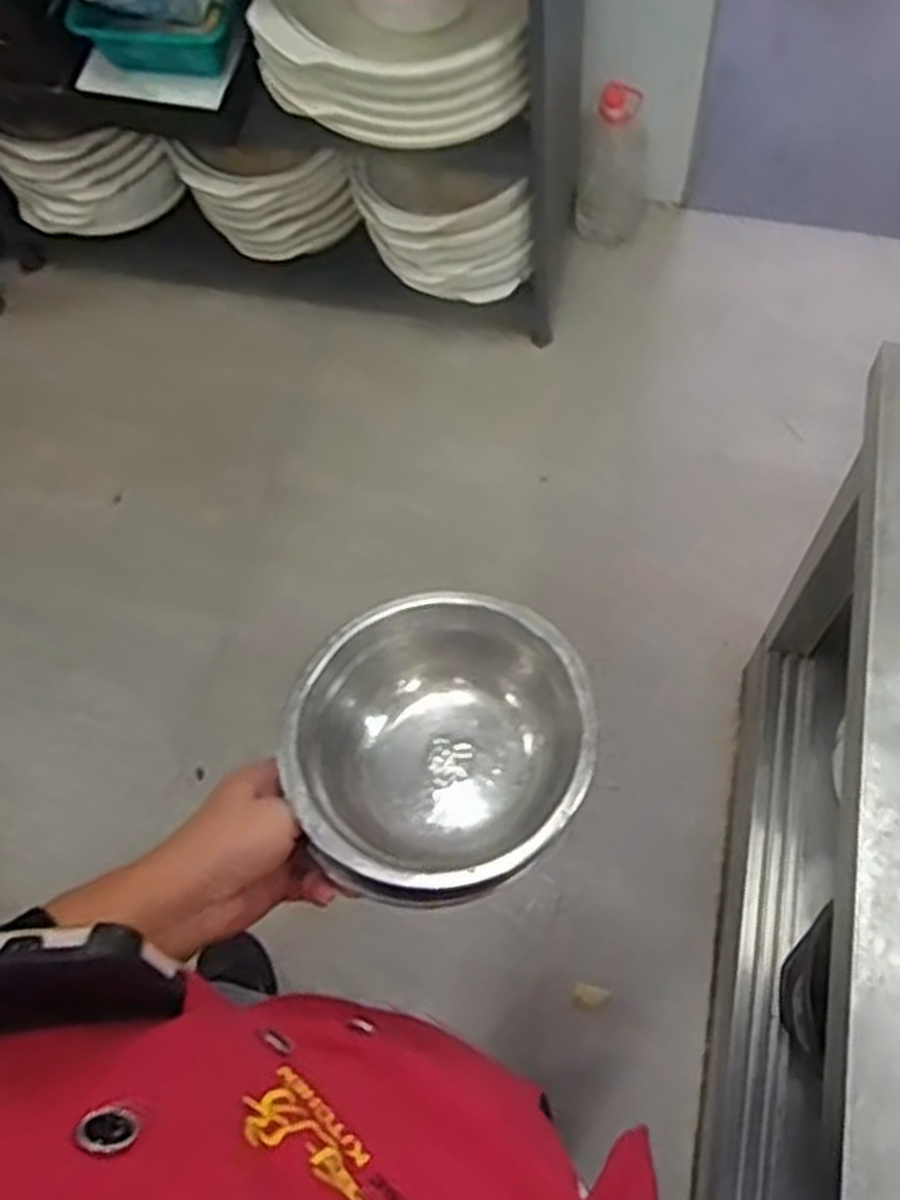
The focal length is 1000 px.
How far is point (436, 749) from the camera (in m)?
0.56
